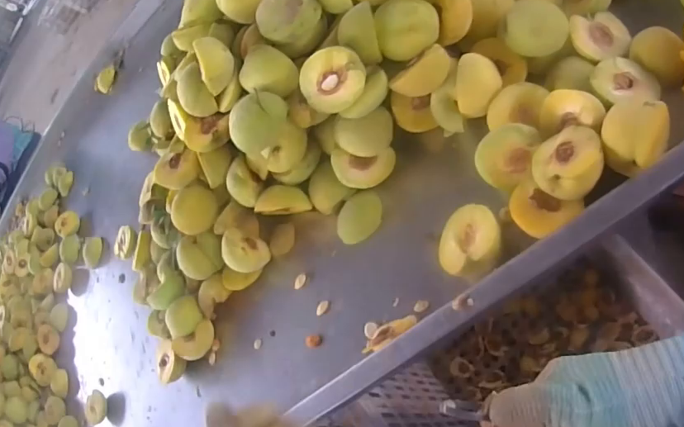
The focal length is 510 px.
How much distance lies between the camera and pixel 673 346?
0.224 metres

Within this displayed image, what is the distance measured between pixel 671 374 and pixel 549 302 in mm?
578

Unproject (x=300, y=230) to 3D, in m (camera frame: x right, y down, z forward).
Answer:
(-0.049, 0.019, 0.594)

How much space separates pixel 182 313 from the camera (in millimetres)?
619

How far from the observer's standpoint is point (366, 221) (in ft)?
1.715

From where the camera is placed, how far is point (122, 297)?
827 mm

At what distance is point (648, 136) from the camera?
1.060 feet

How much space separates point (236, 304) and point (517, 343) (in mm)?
454

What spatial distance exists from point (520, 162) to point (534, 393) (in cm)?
21.3

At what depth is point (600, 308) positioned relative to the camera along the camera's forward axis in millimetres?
699

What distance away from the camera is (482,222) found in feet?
1.319

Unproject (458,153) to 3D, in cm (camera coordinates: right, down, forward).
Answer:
(11.3, -6.1, 49.0)

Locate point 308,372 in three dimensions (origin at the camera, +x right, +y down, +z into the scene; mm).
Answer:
(-38, 161, 506)

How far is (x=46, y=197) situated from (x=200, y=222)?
87.3cm

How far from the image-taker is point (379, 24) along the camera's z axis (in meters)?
0.433

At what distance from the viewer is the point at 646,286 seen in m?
0.417
